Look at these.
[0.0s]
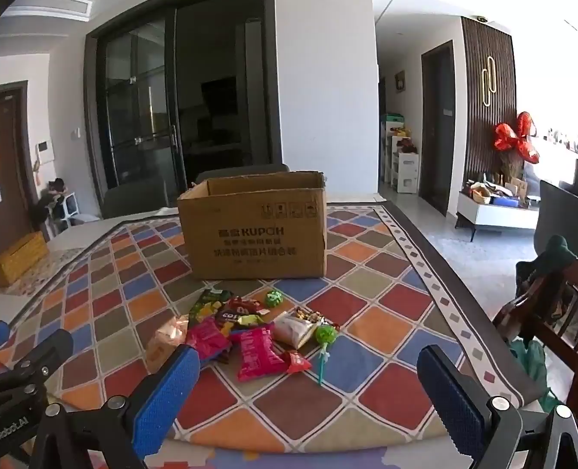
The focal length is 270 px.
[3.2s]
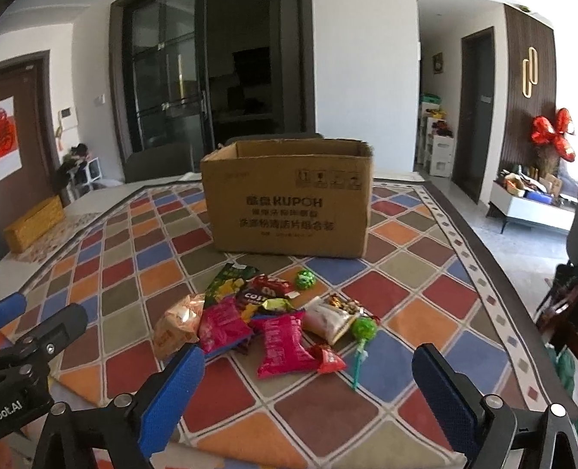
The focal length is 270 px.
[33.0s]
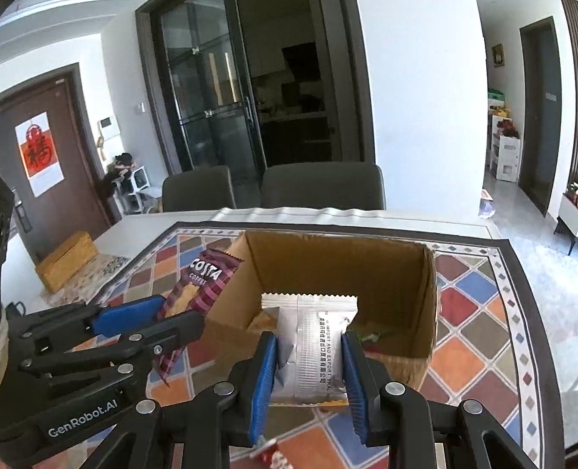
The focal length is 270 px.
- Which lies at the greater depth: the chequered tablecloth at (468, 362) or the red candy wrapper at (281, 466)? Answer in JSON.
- {"value": "chequered tablecloth"}
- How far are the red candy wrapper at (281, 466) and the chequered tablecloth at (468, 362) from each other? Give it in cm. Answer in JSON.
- {"value_cm": 26.7}
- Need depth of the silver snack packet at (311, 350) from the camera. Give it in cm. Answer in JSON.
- {"value_cm": 10.3}
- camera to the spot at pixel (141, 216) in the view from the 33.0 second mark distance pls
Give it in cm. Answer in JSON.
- {"value_cm": 104.6}
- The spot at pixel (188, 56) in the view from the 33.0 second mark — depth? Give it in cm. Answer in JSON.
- {"value_cm": 148.9}
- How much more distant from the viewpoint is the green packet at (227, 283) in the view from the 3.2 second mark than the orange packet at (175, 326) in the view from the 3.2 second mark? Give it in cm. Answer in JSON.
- {"value_cm": 10.3}
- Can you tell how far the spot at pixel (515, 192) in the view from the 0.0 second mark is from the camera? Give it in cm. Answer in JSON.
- {"value_cm": 189.1}
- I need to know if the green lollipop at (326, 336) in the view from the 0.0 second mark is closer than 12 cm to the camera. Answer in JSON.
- {"value": false}
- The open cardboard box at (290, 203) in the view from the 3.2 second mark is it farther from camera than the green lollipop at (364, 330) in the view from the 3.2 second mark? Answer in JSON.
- {"value": true}
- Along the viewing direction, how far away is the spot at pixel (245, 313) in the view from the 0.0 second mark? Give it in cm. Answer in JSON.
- {"value_cm": 35.0}
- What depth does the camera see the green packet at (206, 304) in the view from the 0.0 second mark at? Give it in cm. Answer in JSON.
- {"value_cm": 36.9}
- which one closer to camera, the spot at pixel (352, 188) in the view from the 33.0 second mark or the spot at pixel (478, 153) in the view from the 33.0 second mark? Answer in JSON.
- {"value": "spot at pixel (352, 188) in the view from the 33.0 second mark"}
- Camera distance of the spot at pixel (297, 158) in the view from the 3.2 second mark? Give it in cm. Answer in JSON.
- {"value_cm": 31.3}
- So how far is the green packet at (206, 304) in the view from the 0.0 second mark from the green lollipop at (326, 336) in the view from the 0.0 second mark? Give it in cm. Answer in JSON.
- {"value_cm": 18.6}
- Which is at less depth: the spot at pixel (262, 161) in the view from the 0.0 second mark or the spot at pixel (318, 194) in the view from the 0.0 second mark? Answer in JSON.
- {"value": "spot at pixel (318, 194) in the view from the 0.0 second mark"}
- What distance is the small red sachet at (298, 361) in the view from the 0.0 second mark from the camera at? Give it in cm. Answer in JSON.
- {"value_cm": 26.0}
